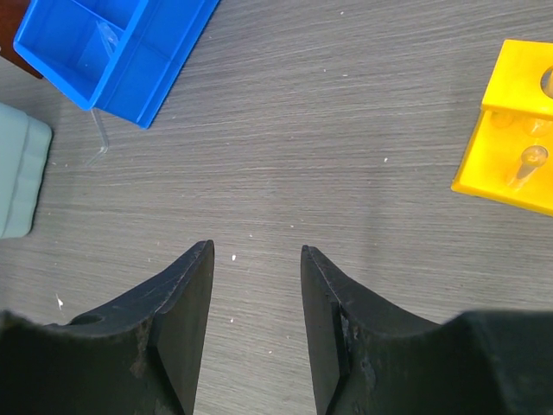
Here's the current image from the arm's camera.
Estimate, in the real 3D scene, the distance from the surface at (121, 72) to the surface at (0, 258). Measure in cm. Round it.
Around 39 centimetres.
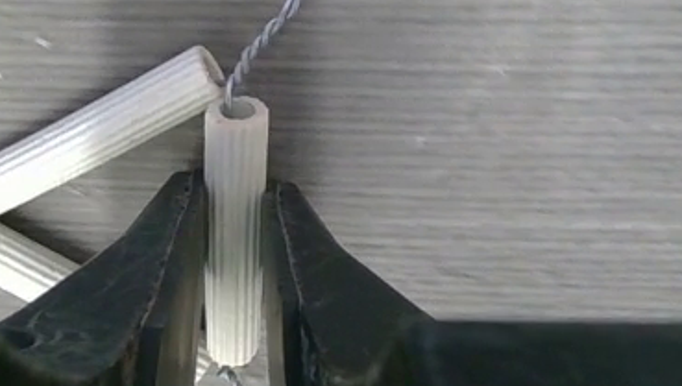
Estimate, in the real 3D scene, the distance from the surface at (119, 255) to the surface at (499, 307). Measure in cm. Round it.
Around 9 centimetres.
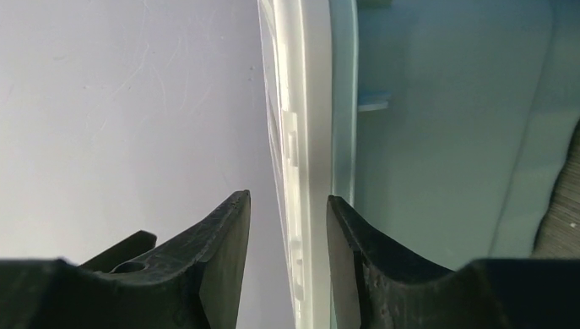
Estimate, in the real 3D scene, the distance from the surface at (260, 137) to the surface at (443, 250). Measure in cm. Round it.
Around 36 centimetres.
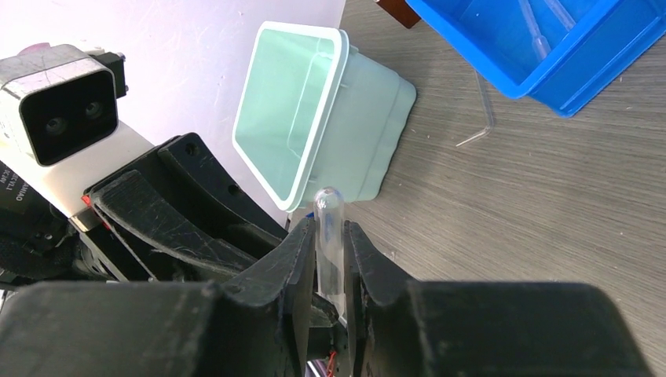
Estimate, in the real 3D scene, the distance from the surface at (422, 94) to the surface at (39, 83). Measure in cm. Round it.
Around 39 centimetres.
